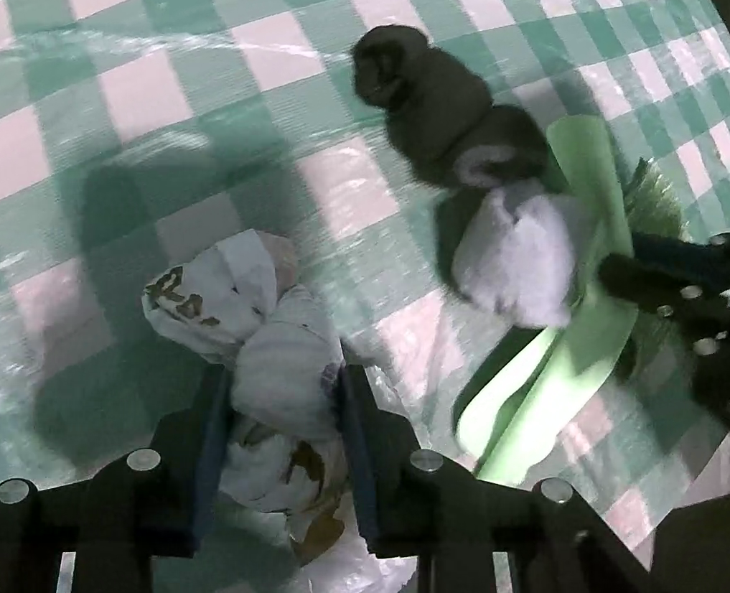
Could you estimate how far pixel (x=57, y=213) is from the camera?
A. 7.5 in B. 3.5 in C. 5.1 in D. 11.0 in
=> C
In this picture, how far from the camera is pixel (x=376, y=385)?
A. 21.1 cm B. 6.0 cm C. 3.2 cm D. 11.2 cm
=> D
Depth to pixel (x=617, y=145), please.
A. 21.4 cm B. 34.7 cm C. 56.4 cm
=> A
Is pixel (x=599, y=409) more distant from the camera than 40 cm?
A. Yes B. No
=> B
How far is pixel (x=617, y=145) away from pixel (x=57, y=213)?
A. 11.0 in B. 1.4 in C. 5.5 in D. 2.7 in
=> A
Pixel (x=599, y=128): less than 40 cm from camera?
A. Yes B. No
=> A
